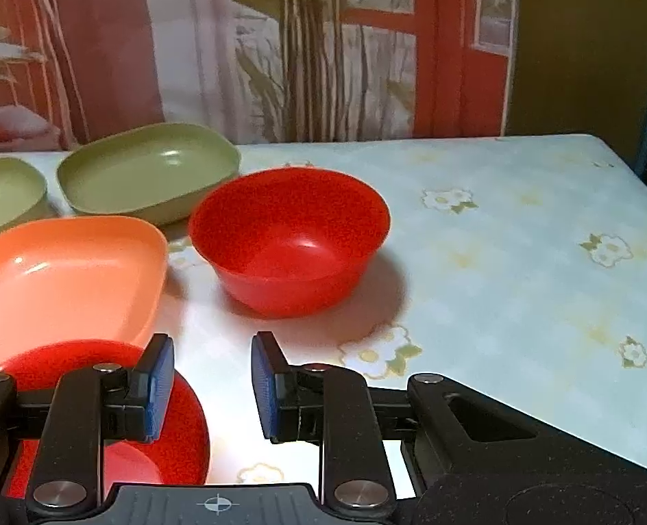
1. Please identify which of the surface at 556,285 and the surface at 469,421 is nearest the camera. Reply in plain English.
The surface at 469,421 is closer.
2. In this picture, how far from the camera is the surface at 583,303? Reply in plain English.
12.1 inches.
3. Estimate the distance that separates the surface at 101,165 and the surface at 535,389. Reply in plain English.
It's about 15.4 inches.
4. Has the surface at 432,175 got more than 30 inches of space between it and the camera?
No.
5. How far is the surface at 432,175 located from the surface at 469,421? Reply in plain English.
14.6 inches
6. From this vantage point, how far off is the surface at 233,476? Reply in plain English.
Looks like 8.6 inches.
